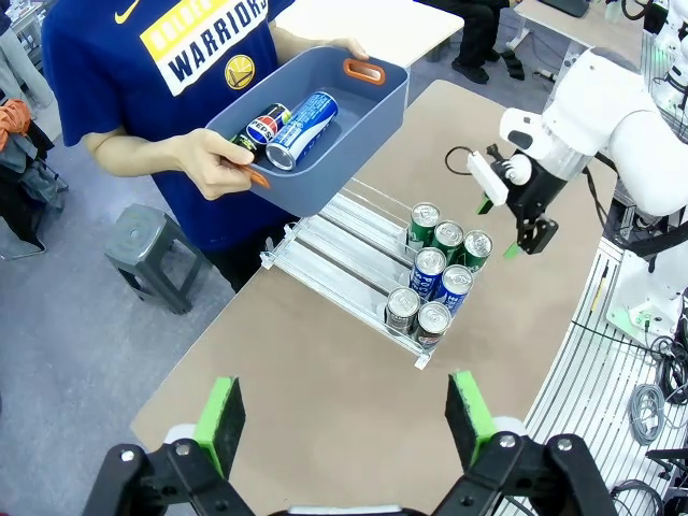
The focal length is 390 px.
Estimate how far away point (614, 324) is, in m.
0.81
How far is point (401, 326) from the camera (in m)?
0.64
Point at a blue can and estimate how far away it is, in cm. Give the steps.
Pixel: (455, 287)
Edges: (444, 304), (465, 266)
Span in pixels = √((465 − 444)² + (304 − 266)²) = 43 px
True span ≈ 7.1 cm
Distance from the camera = focal length × true span / span in pixels = 390 × 7.1 / 43 = 64.4 cm
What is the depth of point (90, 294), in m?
1.72
